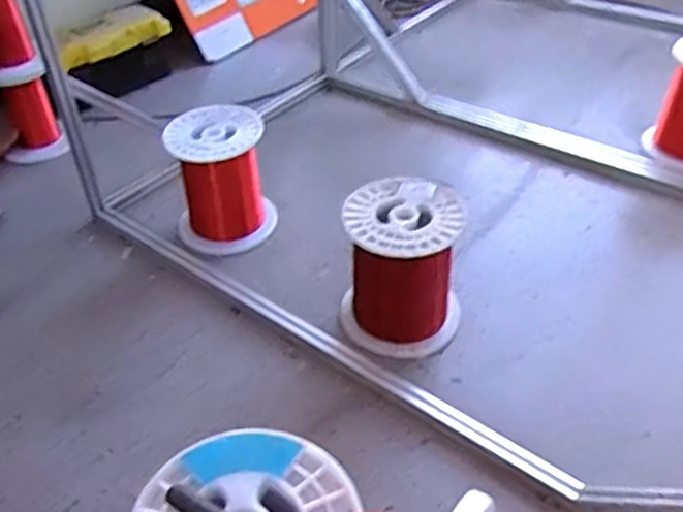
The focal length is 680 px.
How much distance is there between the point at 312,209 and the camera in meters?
1.451

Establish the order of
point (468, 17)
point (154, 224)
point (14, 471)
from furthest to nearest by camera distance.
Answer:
point (468, 17)
point (154, 224)
point (14, 471)

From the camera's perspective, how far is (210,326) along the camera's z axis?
1.230 metres

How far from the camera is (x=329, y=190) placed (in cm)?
152.5

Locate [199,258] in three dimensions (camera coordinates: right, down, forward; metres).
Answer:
(-0.293, 0.005, 1.389)

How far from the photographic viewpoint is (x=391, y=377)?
3.739ft

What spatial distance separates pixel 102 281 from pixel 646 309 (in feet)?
3.385

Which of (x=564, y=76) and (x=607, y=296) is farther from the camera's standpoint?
(x=564, y=76)

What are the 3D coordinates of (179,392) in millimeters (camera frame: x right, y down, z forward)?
(-268, 226, 1102)

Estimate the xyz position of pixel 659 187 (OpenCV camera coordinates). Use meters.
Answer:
(0.681, -0.147, 1.541)

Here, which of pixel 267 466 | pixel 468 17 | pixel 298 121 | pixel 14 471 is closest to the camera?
pixel 267 466

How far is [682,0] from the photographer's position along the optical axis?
239.2cm

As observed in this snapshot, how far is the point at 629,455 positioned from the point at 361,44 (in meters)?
1.286

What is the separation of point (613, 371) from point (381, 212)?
1.527 ft

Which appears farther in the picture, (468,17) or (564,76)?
(468,17)

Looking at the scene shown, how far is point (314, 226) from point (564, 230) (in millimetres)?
503

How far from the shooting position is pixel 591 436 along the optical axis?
1089 millimetres

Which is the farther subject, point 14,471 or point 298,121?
point 298,121

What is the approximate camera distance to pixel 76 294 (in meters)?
1.306

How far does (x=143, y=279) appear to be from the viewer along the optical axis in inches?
52.85

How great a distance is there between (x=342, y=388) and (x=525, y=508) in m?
0.314

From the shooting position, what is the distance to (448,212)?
1.105 m

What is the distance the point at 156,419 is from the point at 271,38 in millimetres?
1454
